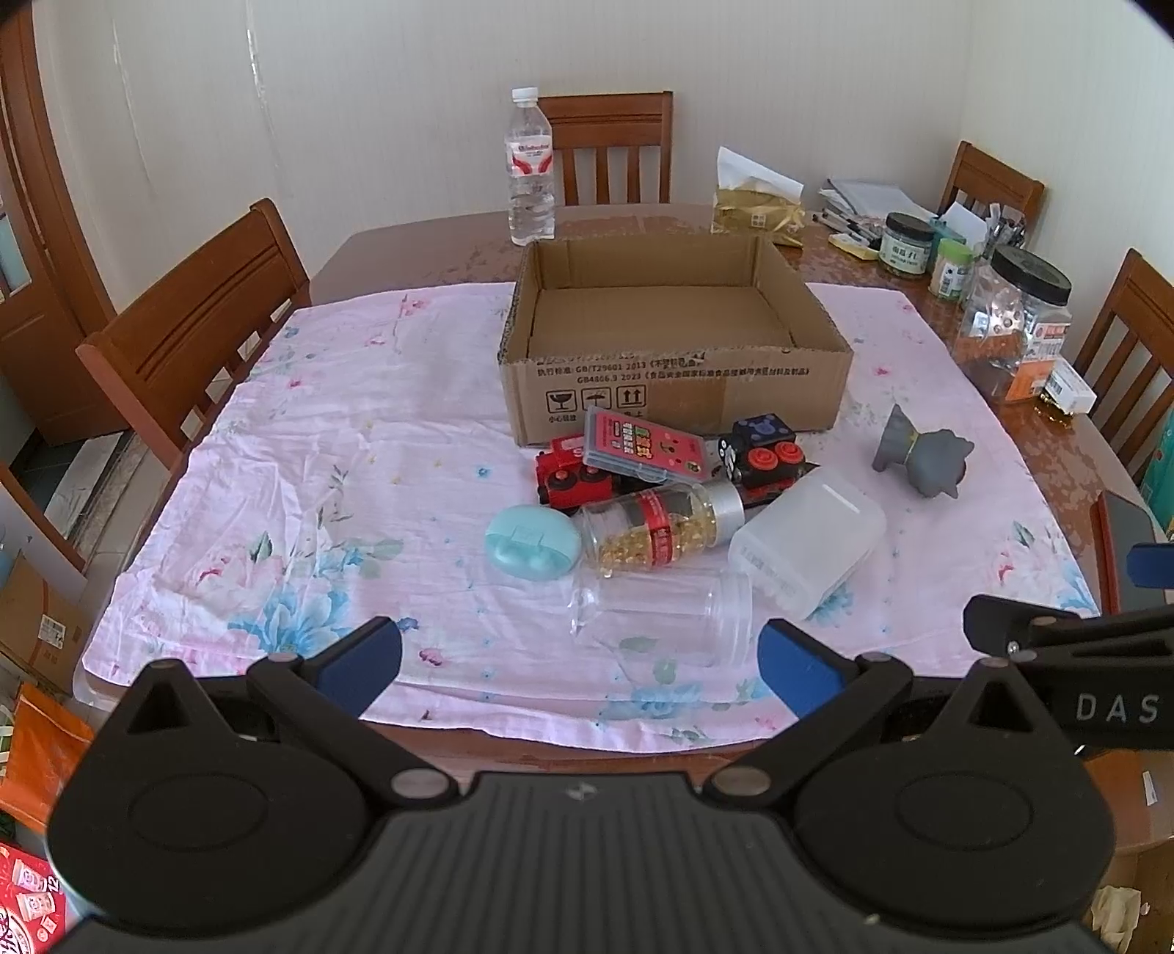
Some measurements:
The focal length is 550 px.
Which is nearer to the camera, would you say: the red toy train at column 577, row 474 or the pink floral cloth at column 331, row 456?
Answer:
The red toy train
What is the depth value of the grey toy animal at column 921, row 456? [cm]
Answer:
34.1 centimetres
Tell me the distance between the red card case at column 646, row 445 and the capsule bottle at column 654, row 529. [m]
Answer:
0.080 metres
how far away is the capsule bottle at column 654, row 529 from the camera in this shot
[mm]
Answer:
301 millimetres
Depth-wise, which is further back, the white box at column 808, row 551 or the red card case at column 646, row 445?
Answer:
The red card case
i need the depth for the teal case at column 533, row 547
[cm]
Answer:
32.2 centimetres
